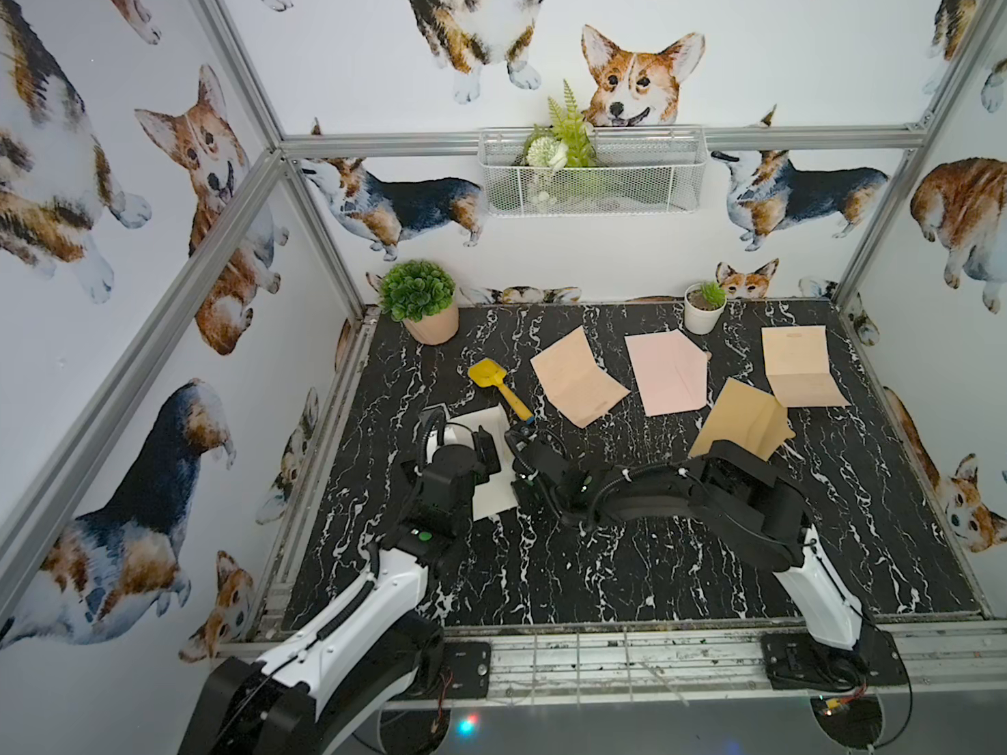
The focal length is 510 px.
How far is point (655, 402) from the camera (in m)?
1.058
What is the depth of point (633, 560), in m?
0.861
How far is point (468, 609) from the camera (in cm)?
80.9
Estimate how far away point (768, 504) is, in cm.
55.0
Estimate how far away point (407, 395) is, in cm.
108.2
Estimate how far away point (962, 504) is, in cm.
91.0
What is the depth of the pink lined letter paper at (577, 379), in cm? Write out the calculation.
Actual size ≈ 18.1 cm
Edge pixels: (551, 344), (603, 414)
Apparent size = √((603 − 551)² + (414 − 344)²) = 87 px
Depth = focal length × actual size / apparent size = 510 × 18.1 / 87 = 106.1 cm
